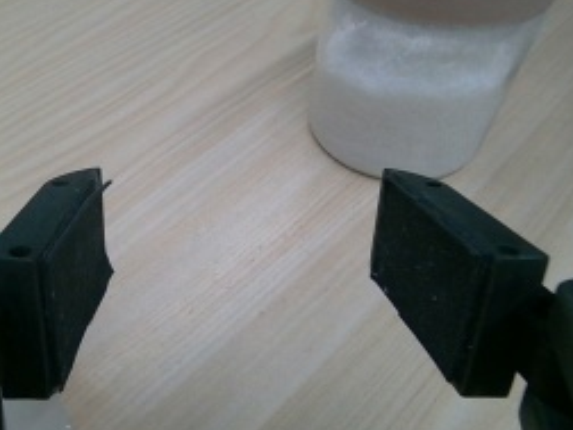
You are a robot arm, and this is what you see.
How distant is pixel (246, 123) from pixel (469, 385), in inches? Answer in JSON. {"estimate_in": 7.1}
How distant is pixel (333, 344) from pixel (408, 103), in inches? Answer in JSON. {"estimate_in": 3.7}
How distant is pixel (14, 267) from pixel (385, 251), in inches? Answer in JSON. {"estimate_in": 3.0}
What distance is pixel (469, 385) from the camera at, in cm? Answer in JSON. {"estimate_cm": 8.7}
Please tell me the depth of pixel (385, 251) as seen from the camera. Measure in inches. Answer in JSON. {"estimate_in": 4.4}
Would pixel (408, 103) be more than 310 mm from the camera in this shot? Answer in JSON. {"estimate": false}
